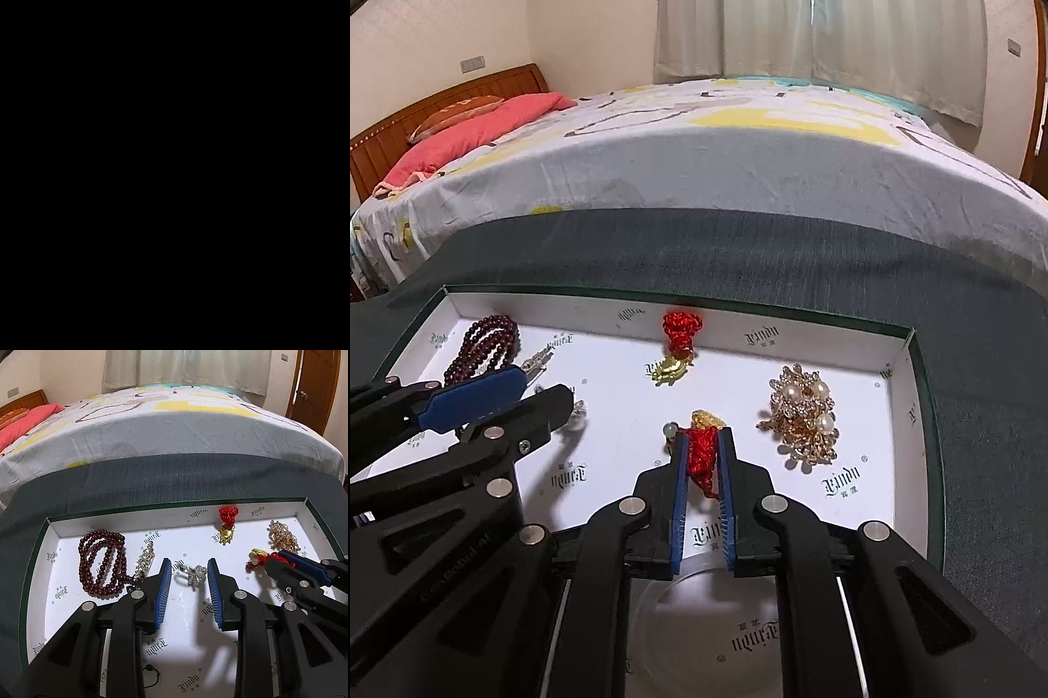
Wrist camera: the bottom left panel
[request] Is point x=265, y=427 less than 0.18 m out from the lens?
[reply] no
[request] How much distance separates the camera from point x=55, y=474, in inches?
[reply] 12.1 in
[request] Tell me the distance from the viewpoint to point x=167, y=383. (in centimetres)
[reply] 111.7 cm
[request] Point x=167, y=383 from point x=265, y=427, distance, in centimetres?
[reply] 139.0 cm
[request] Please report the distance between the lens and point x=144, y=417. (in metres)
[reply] 0.290 m
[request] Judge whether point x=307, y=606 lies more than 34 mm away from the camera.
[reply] yes
